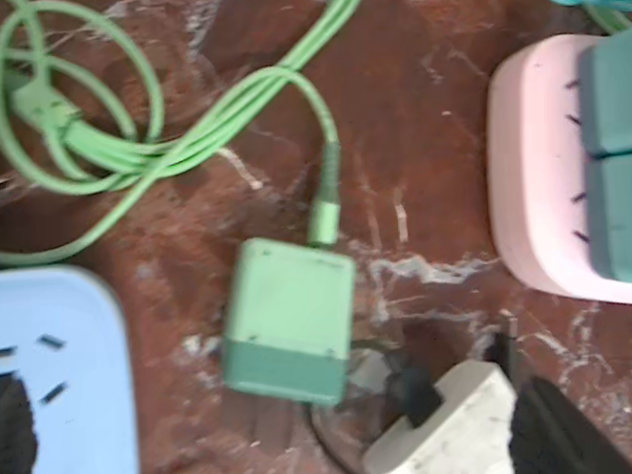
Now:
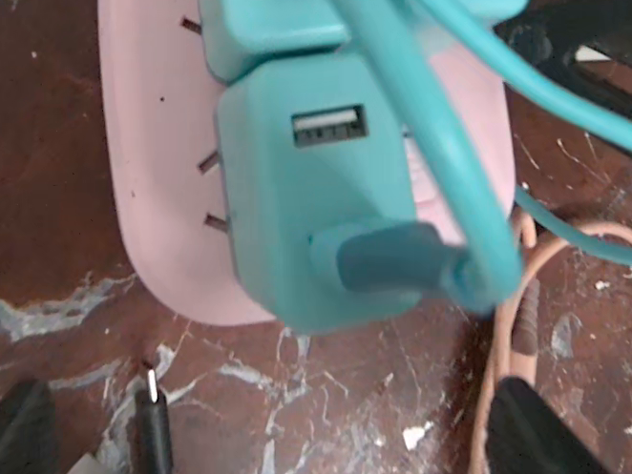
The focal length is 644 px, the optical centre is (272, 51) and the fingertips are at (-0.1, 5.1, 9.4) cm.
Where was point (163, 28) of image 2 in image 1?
[558, 116]
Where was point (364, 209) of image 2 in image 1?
out of view
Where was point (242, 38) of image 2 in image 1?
out of view
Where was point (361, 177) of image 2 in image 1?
out of view
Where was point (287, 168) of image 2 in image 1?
out of view
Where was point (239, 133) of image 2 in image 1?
out of view
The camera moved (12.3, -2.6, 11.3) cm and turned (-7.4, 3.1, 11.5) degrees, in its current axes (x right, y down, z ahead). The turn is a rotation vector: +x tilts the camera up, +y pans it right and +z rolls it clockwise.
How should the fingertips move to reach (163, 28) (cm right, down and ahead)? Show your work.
In image 1: (558, 116)
Lens distortion: small
Without the rotation = (558, 116) rotated by (7.4, -3.1, -11.5) degrees = (516, -21)
Shift in x = 516 - 163 = 353 px
Pixels from centre = 516 - 272 = 244 px
Depth = (focal length * move right - pixels from centre * move ahead) / shift = (644 * 12.3 - 244 * 11.3) / 353 = (7921.2 - 2757.2) / 353 = 5164 / 353 = 14.6 cm
Right of the camera = (x - centre x) * depth / focal length = (163 - 272) * 14.6 / 644 = -2.5 cm
Down from the camera = (y - centre y) * depth / focal length = (28 - 51) * 14.6 / 644 = -0.5 cm
Offset = (right, down, depth) - fingertips = (-2.5, -0.5, 14.6) - (-0.1, 5.1, 9.4) = (-2.4, -5.6, 5.2) cm
Would closing now pinch that exact spot? no
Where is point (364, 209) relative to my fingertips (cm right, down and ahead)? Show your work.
In image 1: out of view, so can't triangulate
Depth by eye ≈ 10.1 cm
Right of the camera ≈ 1.4 cm
Down from the camera ≈ 2.3 cm
Offset = (right, down, depth) - fingertips = (1.4, 2.3, 10.1) - (-0.1, 5.1, 9.4) = (1.5, -2.8, 0.7) cm
Would closing now pinch that exact spot? no
